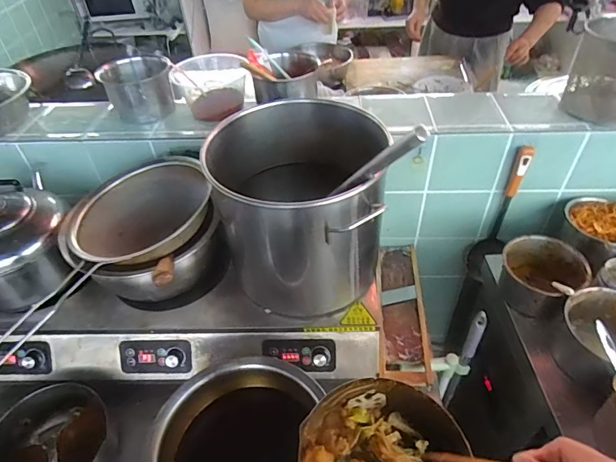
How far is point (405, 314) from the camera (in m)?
0.92
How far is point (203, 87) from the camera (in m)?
0.91
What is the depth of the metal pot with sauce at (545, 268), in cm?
87.5
